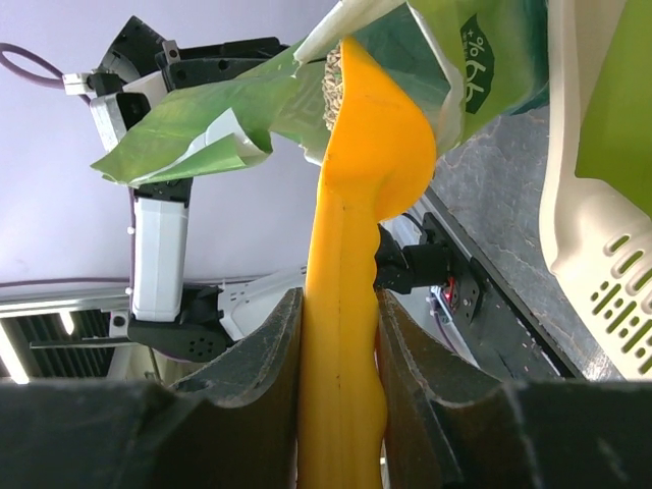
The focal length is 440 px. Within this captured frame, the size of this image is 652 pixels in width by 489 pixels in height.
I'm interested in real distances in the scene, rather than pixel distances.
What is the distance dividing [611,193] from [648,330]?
3.13 inches

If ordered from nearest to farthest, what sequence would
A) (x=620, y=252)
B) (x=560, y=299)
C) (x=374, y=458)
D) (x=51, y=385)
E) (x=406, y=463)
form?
(x=51, y=385) → (x=406, y=463) → (x=374, y=458) → (x=620, y=252) → (x=560, y=299)

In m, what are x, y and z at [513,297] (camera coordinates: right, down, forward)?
(0.219, 0.062, 0.499)

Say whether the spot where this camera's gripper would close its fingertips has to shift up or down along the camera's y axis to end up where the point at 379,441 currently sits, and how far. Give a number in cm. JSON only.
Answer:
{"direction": "down", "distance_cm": 2.7}

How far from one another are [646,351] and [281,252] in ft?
2.596

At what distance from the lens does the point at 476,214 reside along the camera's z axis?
0.560 metres

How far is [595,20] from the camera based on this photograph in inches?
8.45

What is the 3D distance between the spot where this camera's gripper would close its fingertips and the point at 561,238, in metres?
0.178

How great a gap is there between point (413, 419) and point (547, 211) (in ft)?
0.799

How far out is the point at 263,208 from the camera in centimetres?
89.8

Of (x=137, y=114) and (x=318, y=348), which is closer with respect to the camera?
(x=318, y=348)

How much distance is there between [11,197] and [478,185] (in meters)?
0.798

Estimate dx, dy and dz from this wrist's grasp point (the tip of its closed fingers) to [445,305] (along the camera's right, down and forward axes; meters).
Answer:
(0.179, 0.075, 0.517)

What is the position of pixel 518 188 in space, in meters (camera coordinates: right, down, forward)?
(0.208, -0.060, 0.465)

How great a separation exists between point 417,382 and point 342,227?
7.3 centimetres

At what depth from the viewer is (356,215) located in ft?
0.475

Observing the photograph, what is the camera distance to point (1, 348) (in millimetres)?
3102

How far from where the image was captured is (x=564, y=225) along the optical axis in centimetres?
25.9

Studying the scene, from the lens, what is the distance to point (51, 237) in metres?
0.860

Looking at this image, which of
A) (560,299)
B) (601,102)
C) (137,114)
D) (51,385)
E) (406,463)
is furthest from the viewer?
(560,299)

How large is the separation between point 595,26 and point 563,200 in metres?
0.093

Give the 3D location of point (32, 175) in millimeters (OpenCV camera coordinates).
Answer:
(-515, -121, 790)

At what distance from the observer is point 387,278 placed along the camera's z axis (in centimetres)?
58.4

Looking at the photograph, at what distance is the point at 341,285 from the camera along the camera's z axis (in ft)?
0.410

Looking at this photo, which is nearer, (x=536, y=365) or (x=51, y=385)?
(x=51, y=385)

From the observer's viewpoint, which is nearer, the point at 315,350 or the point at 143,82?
the point at 315,350

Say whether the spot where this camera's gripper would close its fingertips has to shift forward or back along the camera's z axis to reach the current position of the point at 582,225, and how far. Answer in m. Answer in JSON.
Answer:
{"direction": "forward", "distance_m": 0.103}
